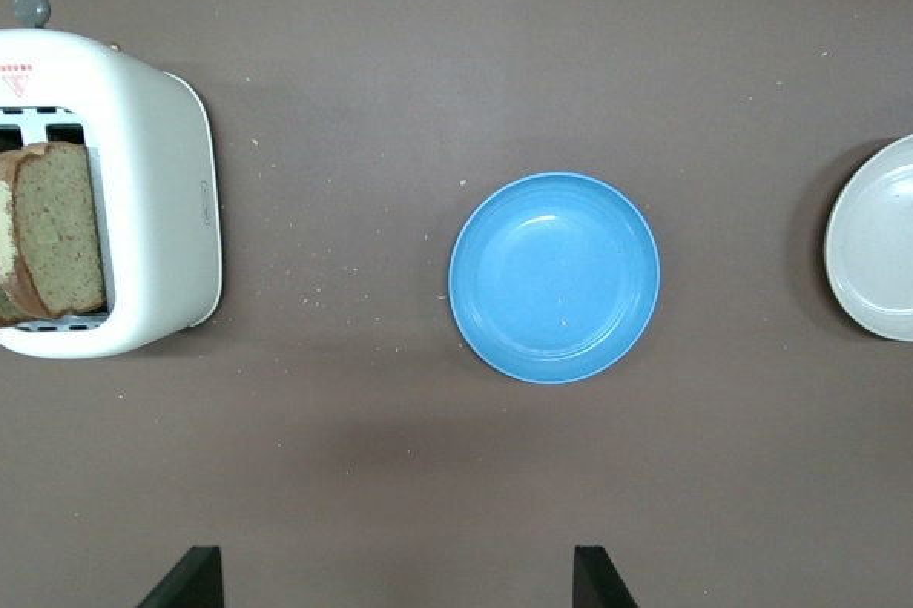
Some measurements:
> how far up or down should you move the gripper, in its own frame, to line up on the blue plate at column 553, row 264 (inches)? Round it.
up: 4 in
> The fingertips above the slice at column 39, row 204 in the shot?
no
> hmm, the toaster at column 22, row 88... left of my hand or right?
left
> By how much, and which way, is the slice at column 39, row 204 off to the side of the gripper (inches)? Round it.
left: 9 in
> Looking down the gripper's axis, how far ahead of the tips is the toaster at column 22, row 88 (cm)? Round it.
24 cm
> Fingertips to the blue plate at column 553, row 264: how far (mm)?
442 mm
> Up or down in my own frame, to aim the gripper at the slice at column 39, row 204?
up
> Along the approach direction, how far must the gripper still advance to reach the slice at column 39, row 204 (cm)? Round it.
20 cm
